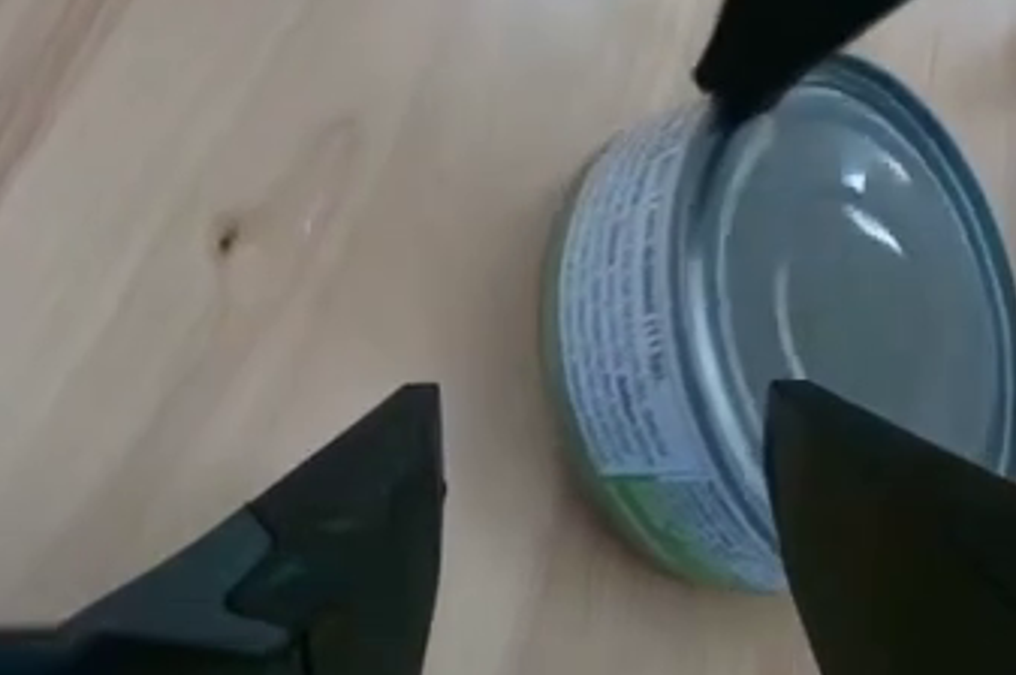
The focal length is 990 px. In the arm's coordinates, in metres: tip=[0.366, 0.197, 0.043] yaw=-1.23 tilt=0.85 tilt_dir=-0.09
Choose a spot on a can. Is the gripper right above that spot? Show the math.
Can: at (776, 251)
Spot straight below the gripper: (433, 502)
Error right in the image: about 0.039 m
Error up in the image: about 0.034 m
Image right, in the arm's axes = (cos(yaw), sin(yaw)) = (cos(-1.23), sin(-1.23)) = (0.334, -0.942)
Image up, in the arm's axes = (-sin(yaw), cos(yaw)) = (0.942, 0.334)
Move = error right * image right + error up * image up = 0.039 * (0.334, -0.942) + 0.034 * (0.942, 0.334) = (0.045, -0.025) m
Goal = tip + move = (0.366, 0.197) + (0.045, -0.025) = (0.411, 0.172) m
Length of the move = sqrt(0.045^2 + (-0.025)^2) = 0.051 m
Lined up (within 0.02 m)? 0.051 >= 0.02, so no
